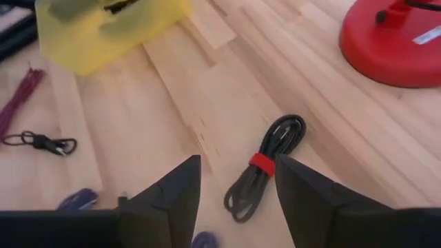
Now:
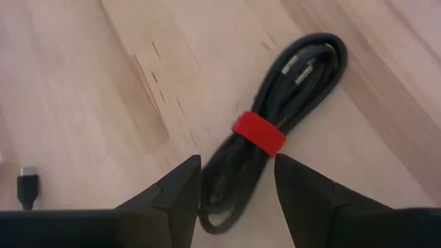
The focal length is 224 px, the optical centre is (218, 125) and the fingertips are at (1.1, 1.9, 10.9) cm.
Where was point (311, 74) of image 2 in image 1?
[288, 134]
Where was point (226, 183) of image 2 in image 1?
[247, 191]
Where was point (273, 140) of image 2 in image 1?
[271, 167]
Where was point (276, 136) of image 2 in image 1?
[273, 165]
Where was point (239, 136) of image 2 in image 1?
[253, 165]
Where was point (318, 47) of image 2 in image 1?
[291, 121]
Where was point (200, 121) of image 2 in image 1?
[230, 161]
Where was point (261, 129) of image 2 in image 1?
[264, 161]
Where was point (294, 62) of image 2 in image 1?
[279, 128]
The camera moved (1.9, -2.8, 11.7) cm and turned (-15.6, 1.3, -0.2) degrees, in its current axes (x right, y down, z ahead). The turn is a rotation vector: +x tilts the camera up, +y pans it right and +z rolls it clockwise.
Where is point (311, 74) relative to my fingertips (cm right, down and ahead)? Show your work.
Same point in image 1: (288, 134)
Lens distortion: small
Corrected for the turn = (288, 134) rotated by (15.6, -1.3, 0.2) degrees = (284, 72)
Shift in x = 284 - 311 = -27 px
Pixels from centre = 284 - 218 = 66 px
Depth = (focal length · move right - pixels from centre · move ahead) / shift = (224 · 1.9 - 66 · 11.7) / (-27) = (425.6 - 772.2) / (-27) = -346.6 / (-27) = 12.8 cm
Right of the camera = (x - centre x) · depth / focal length = (311 - 218) · 12.8 / 224 = 5.3 cm
Down from the camera = (y - centre y) · depth / focal length = (74 - 125) · 12.8 / 224 = -2.9 cm
From the fingertips = (right, down, depth) - fingertips = (5.3, -2.9, 12.8) - (1.1, 1.9, 10.9) = (4.2, -4.8, 1.9) cm
Between the fingers? no
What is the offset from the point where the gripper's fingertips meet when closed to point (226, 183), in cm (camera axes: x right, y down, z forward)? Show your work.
Same point in image 1: (247, 191)
Lens distortion: small
Corrected for the turn = (247, 191) rotated by (15.6, -1.3, 0.2) degrees = (241, 128)
Shift in y = 128 - 183 = -55 px
Pixels from centre = 128 - 125 = 3 px
Depth = (focal length · move down - pixels from centre · move ahead) / shift = (224 · (-2.8) - 3 · 11.7) / (-55) = (-627.2 - 35.1) / (-55) = -662.3 / (-55) = 12.0 cm
Right of the camera = (x - centre x) · depth / focal length = (226 - 218) · 12.0 / 224 = 0.4 cm
Down from the camera = (y - centre y) · depth / focal length = (183 - 125) · 12.0 / 224 = 3.1 cm
From the fingertips = (right, down, depth) - fingertips = (0.4, 3.1, 12.0) - (1.1, 1.9, 10.9) = (-0.7, 1.2, 1.1) cm
Between the fingers? maybe
